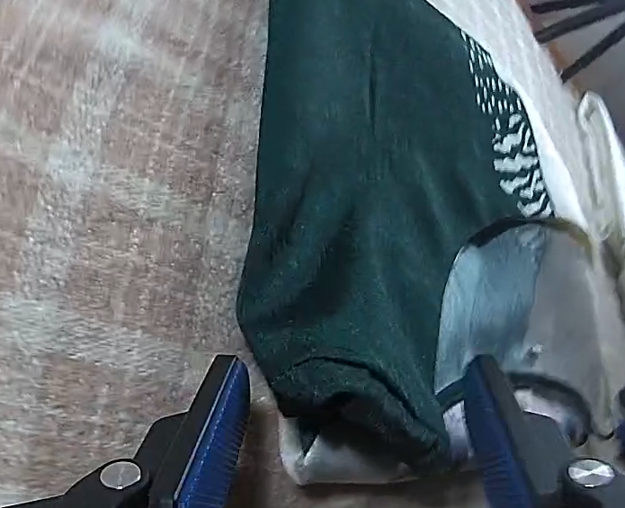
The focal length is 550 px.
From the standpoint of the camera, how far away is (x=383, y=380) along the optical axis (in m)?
0.14

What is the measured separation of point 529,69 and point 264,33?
1.183ft

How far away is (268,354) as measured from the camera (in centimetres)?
14.5

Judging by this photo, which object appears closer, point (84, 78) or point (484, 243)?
point (84, 78)

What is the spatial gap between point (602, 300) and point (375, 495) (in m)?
0.37

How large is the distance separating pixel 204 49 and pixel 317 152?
4.9cm

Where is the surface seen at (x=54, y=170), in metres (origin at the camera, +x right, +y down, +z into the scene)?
(-0.060, -0.018, 0.117)

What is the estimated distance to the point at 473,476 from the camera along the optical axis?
0.693 ft

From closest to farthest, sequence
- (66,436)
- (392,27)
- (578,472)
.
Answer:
(578,472), (66,436), (392,27)

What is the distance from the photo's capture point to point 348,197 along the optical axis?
0.16 meters

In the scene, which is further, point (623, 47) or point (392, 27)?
point (623, 47)

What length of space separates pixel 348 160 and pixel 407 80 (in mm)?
53

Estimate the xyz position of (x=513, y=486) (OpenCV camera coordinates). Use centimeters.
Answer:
(3.0, 3.6, 7.6)

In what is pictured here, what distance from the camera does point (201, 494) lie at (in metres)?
0.08

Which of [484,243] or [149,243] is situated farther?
[484,243]

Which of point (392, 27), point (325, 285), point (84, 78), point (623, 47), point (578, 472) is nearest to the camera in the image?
point (578, 472)

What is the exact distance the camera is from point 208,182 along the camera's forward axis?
15.1 cm

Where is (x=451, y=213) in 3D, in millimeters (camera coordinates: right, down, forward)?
(50, -14, 195)

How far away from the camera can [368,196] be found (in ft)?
0.55

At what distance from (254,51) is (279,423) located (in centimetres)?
11.9

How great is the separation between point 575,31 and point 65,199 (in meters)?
0.62

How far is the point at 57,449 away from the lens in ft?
0.33

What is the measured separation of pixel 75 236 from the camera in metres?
0.12
